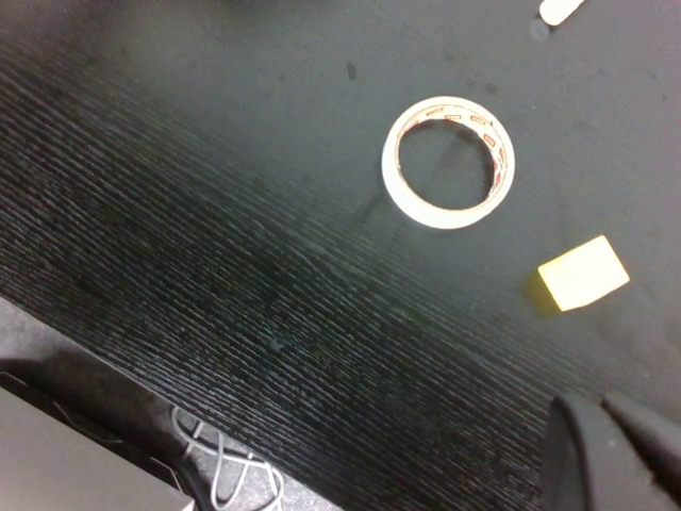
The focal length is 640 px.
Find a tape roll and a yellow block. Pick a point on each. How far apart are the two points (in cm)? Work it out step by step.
Tape roll: at (460, 111), depth ~ 47.3 cm
Yellow block: at (590, 272), depth ~ 43.9 cm
Difference across the image ~ 14.3 cm
Depth difference = 47.3 - 43.9 = 3.4 cm
Distance = sqrt(difference across the image**2 + depth difference**2) = sqrt(14.3**2 + 3.4**2) = 14.7 cm
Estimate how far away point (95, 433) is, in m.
1.100
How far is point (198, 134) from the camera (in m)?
0.450
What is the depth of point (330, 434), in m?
0.424
